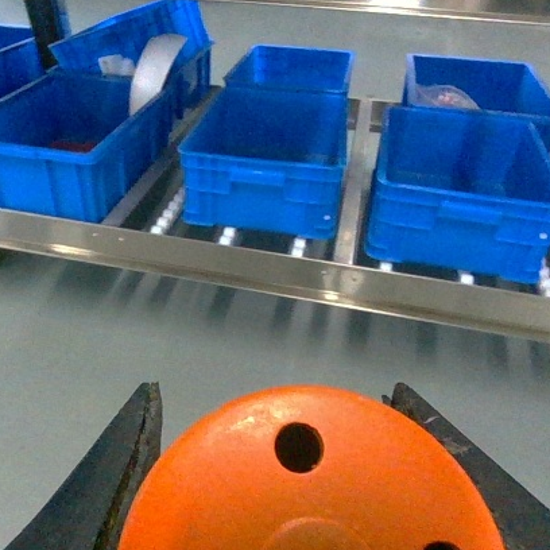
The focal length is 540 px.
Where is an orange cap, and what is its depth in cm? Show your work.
Location: (301, 490)
Opposite edges: (140, 490), (476, 490)
Size in the image = 476 - 140 = 336 px
True size ≈ 4.3 cm
Distance = focal length · true size / size in the image = 540 · 4.3 / 336 = 6.9 cm
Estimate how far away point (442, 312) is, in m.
1.021
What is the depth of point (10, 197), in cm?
115.6
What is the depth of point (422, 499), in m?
0.069
